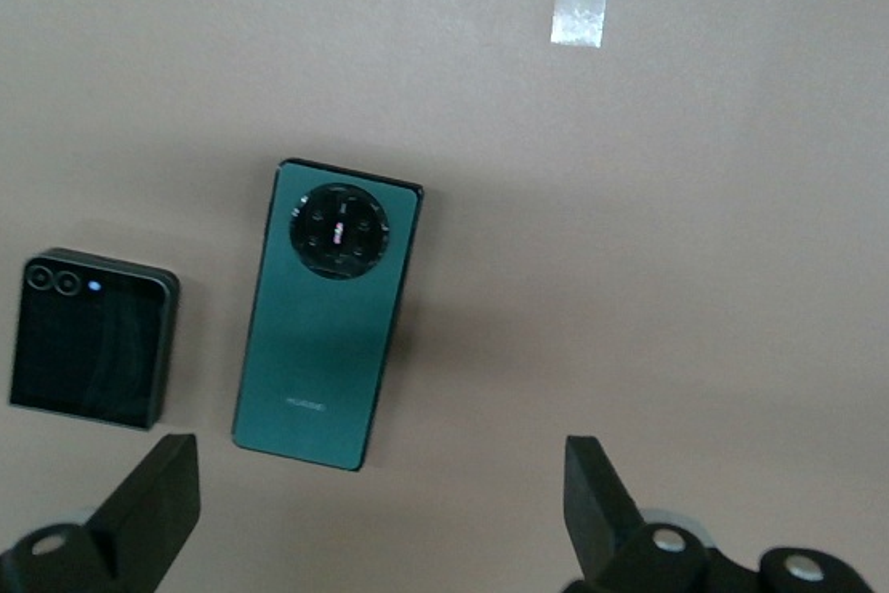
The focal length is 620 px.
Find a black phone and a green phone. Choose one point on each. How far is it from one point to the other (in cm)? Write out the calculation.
Black phone: pixel (98, 313), depth ≈ 30.3 cm
Green phone: pixel (340, 223), depth ≈ 29.8 cm
Offset across the image ≈ 12.8 cm
Depth offset = 30.3 - 29.8 = 0.5 cm
Total distance = sqrt(offset across the image^2 + depth offset^2) = sqrt(12.8^2 + 0.5^2) = 12.8 cm
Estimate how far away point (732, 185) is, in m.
0.308
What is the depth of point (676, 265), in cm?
31.6
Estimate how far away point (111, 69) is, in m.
0.293
